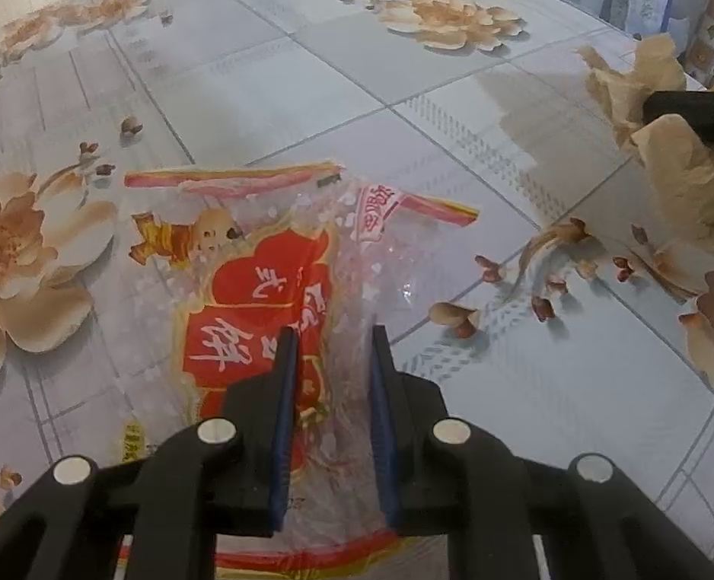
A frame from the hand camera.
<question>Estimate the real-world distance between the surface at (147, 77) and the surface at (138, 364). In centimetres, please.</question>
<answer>18.0 cm</answer>
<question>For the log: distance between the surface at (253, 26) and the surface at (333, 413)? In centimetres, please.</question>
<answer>26.3 cm</answer>
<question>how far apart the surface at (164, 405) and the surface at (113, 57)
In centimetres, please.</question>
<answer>23.9 cm</answer>
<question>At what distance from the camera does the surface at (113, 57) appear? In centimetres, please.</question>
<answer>24.7 cm</answer>
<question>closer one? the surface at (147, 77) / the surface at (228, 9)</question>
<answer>the surface at (147, 77)</answer>
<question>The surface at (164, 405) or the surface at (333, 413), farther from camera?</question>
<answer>the surface at (164, 405)</answer>
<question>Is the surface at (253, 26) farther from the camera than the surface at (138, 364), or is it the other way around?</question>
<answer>the surface at (253, 26)</answer>
